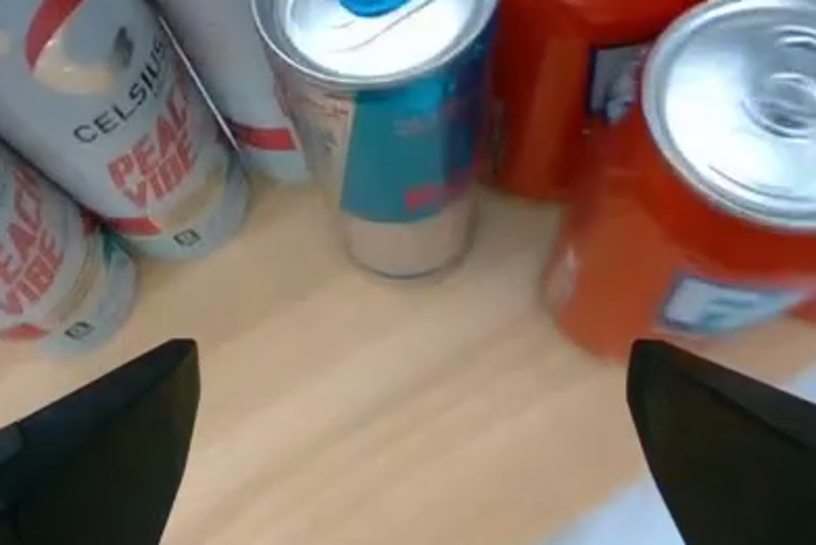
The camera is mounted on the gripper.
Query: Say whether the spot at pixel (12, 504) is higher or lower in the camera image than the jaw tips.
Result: lower
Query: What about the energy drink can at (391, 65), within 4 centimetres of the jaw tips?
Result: nope
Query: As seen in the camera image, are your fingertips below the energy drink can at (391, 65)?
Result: yep
